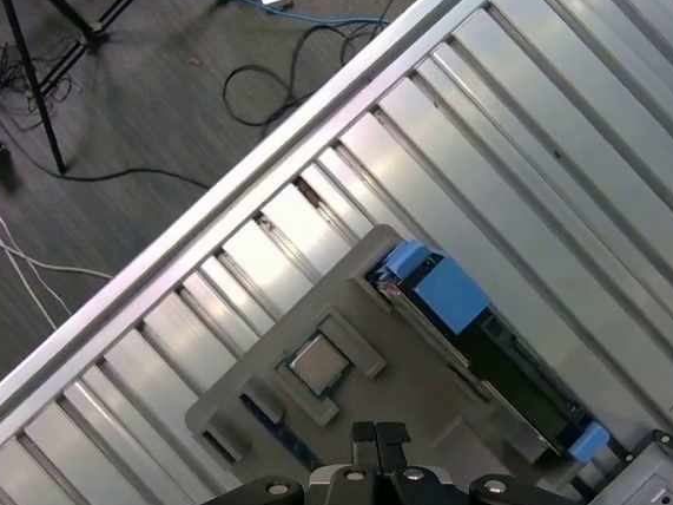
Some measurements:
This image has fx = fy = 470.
Along the camera's viewing axis, the point at (x=255, y=165) is 35.5 centimeters out.
Between the point at (x=556, y=57) and the point at (x=143, y=98), the lens is nearest to the point at (x=556, y=57).
The distance between the lens and the point at (x=476, y=441) is 33.3 centimeters.
